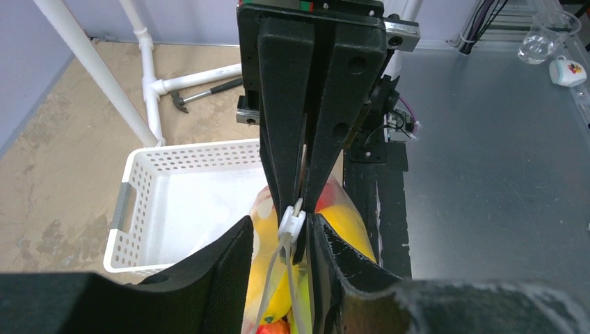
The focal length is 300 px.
How much distance separates the camera from point (551,105)?
Answer:
65.4cm, roughly.
Tell me which of point (173,166) and point (56,61) sits nearer to the lens.
Answer:
Point (173,166) sits closer.
For the log: distance between point (551,105) and point (319,232)?
Answer:
It comes to 78.7cm.
Point (295,197) — depth?
Answer:
Point (295,197) sits about 15.3cm away.
Not the pixel distance, the real one: how far is point (295,197) from point (110,156)?
Answer:
Around 60.4cm, point to point.
